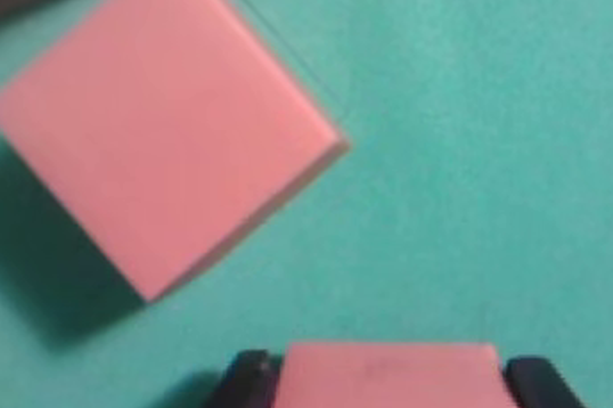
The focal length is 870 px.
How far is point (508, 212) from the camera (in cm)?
13.2
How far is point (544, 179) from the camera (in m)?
0.132
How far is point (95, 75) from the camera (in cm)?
10.2
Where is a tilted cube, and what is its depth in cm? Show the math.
Location: (163, 122)
Edge pixels: (66, 211), (261, 44)
Size in the image = sqrt((261 - 66)^2 + (211 - 44)^2) = 257 px
Real size ≈ 3.0 cm
Depth = focal length * real size / size in the image = 870 * 3.0 / 257 = 10.2 cm
